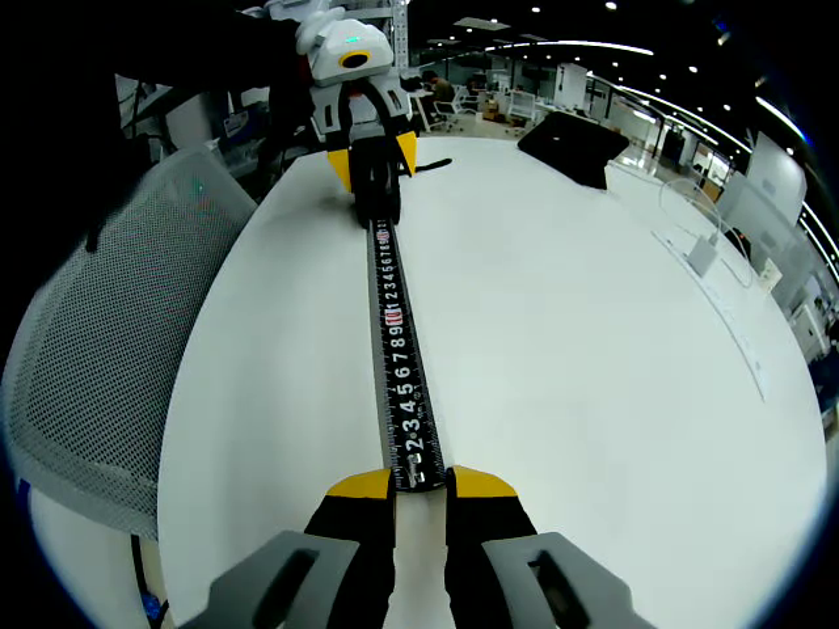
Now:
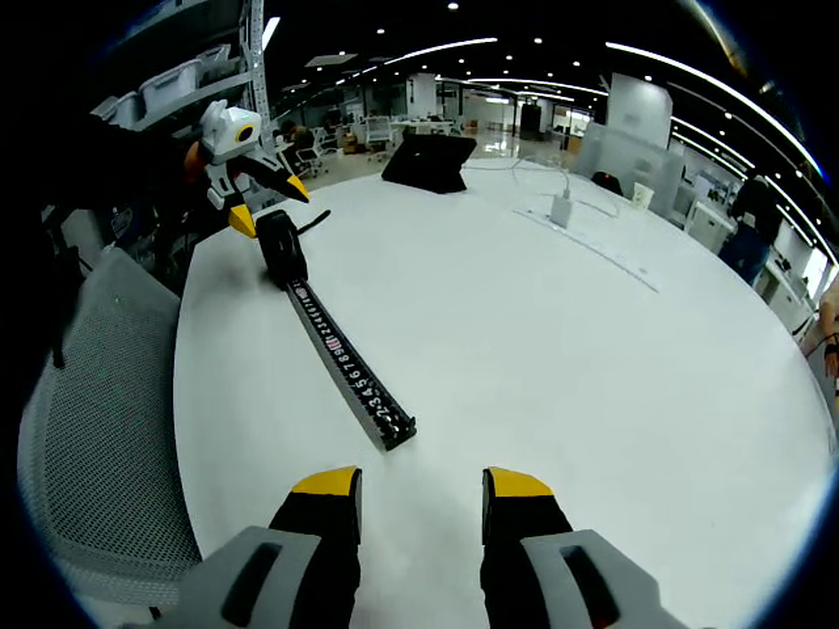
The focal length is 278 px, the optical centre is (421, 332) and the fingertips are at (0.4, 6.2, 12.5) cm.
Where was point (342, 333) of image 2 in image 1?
[410, 306]
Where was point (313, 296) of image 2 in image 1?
[395, 245]
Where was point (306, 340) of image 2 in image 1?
[365, 291]
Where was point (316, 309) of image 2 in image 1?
[391, 262]
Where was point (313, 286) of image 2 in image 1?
[399, 234]
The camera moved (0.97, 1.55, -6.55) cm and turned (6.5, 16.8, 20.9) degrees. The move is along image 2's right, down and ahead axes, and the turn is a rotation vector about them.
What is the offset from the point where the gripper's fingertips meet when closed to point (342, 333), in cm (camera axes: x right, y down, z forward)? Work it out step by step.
In image 1: (410, 306)
Lens distortion: small
Without the rotation = (410, 306) rotated by (-6.5, -16.8, -20.9) degrees = (324, 358)
Disparity in y = 358 - 333 = 25 px
Pixels from centre = 358 - 332 = 26 px
Depth = (focal length * move down - pixels from centre * move ahead) / disparity = (278 * 1.55 - 26 * (-6.55)) / 25 = (430.9 - (-170.3)) / 25 = 601.2 / 25 = 24.0 cm
Right of the camera ~ -7.0 cm
Down from the camera ~ 0.1 cm
Offset = (right, down, depth) - fingertips = (-7.0, 0.1, 24.0) - (0.4, 6.2, 12.5) = (-7.4, -6.1, 11.5) cm
Is that point where the fingertips would close? no
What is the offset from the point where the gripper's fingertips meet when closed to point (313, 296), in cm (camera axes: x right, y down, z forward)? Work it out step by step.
In image 1: (395, 245)
Lens distortion: too large to triangulate
Depth ~ 27.2 cm
Right of the camera ~ -11.2 cm
Down from the camera ~ -3.7 cm
Offset = (right, down, depth) - fingertips = (-11.2, -3.7, 27.2) - (0.4, 6.2, 12.5) = (-11.6, -9.9, 14.7) cm
Is that point where the fingertips would close? no
